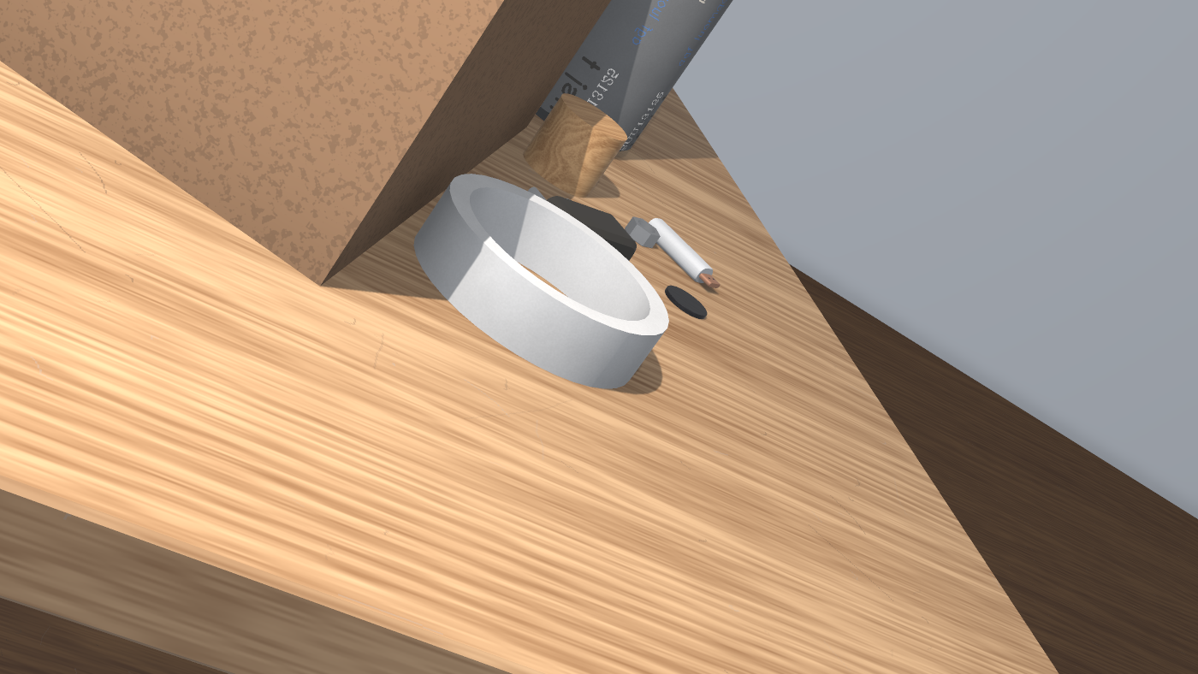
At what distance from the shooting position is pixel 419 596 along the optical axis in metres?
0.464

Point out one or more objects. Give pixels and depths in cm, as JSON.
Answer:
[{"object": "cylinder", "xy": [574, 145], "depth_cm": 80.9}]

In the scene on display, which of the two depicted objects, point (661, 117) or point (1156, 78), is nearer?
point (661, 117)

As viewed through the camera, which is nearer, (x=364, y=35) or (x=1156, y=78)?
(x=364, y=35)

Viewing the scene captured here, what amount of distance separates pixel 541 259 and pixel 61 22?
0.675ft

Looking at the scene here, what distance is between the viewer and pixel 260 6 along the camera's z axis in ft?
1.842

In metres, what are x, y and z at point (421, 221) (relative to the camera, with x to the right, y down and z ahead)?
(-0.064, -0.042, 0.683)

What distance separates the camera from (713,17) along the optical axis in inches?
34.72

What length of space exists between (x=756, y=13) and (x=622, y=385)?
3.073 meters

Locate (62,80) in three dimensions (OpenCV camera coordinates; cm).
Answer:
(-16.5, -7.9, 57.9)

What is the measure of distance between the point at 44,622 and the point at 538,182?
883mm

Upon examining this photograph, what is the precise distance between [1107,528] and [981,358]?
49.2 cm

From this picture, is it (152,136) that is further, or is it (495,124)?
(495,124)

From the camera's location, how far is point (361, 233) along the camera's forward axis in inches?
23.30

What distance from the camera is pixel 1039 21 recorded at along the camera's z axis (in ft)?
12.043

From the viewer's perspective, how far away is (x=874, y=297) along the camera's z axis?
153.35 inches

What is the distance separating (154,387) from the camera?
0.472 m

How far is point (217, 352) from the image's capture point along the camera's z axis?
507 millimetres
